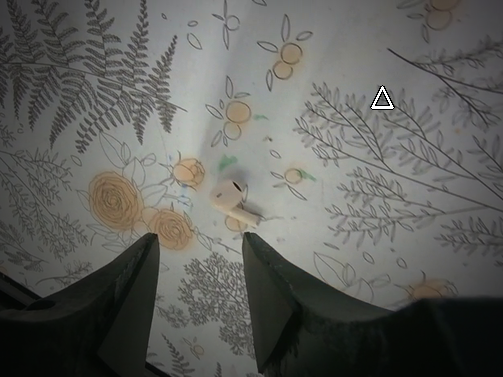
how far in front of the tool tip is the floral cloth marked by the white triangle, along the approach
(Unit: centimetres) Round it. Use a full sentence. The forward offset of the floral cloth marked by the white triangle from the gripper's fingertips along the gripper's axis is 5 cm.
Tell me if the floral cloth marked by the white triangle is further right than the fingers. yes
